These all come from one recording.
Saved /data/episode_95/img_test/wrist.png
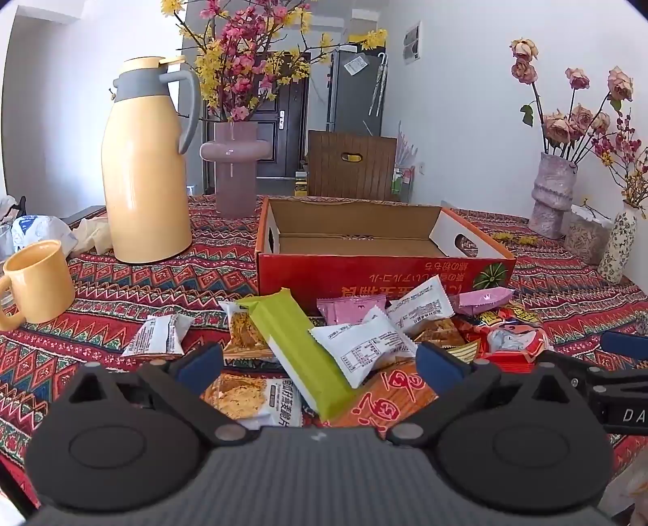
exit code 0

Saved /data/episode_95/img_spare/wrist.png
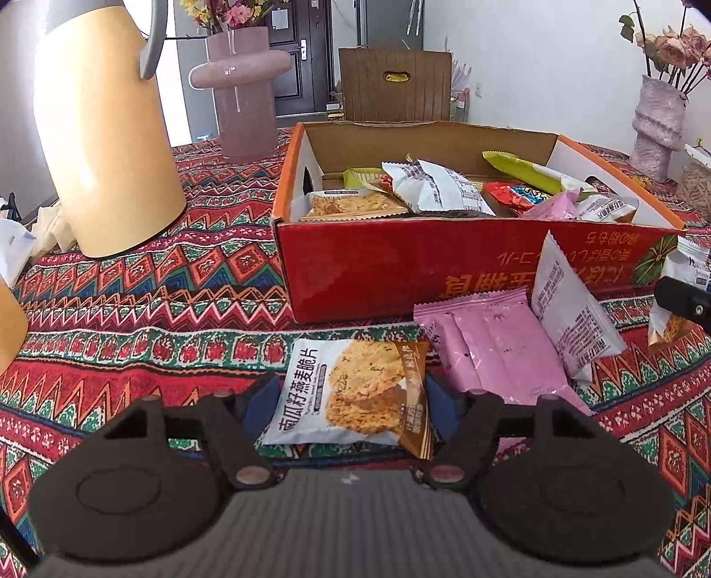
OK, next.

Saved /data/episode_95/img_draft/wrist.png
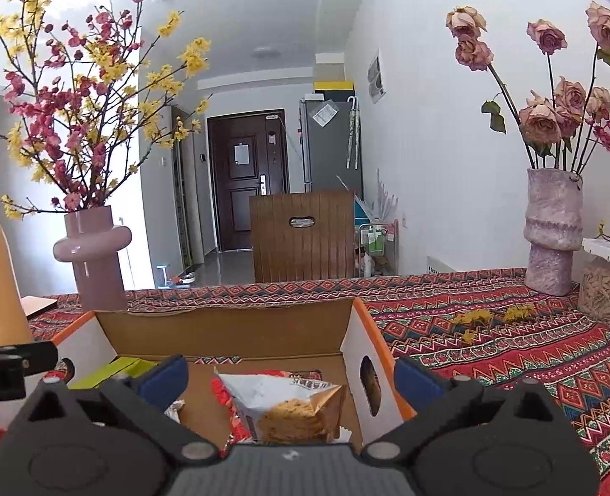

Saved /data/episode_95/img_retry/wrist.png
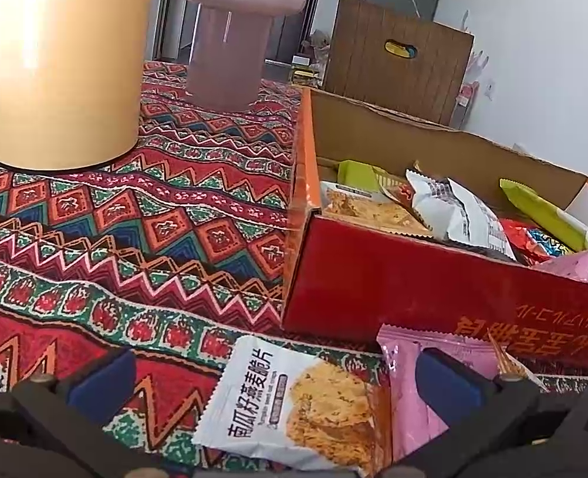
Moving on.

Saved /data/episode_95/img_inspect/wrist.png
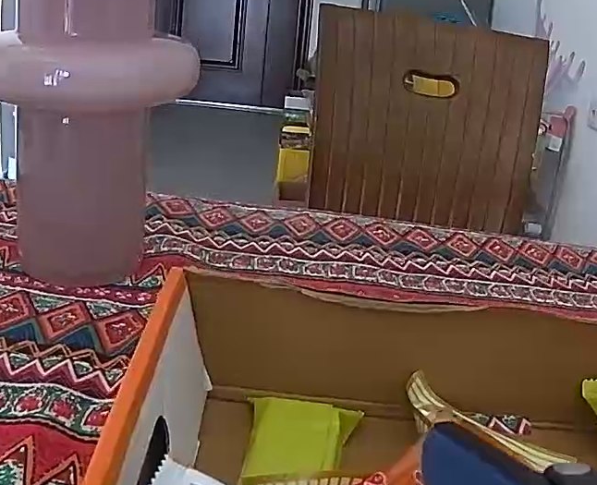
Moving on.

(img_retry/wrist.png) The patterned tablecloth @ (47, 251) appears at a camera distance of 0.223 m.
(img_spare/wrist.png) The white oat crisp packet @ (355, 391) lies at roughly 0.134 m from the camera.
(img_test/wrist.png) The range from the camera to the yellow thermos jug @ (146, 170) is 0.351 m.
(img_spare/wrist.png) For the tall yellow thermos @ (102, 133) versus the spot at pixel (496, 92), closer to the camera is the tall yellow thermos @ (102, 133).
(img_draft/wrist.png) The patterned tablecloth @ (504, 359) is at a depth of 0.294 m.
